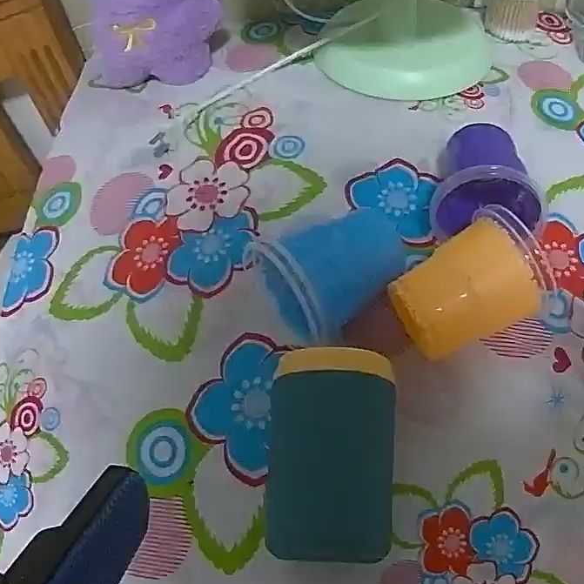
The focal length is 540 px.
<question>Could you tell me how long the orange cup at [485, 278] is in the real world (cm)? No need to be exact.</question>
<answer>9 cm</answer>
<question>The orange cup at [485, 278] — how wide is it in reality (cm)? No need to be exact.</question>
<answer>6 cm</answer>
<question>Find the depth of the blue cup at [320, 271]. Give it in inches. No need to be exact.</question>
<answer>12 in</answer>
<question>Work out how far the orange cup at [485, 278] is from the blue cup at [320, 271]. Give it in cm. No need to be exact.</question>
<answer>9 cm</answer>
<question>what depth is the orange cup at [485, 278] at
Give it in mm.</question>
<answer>296 mm</answer>
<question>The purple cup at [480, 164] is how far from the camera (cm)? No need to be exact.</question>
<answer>33 cm</answer>
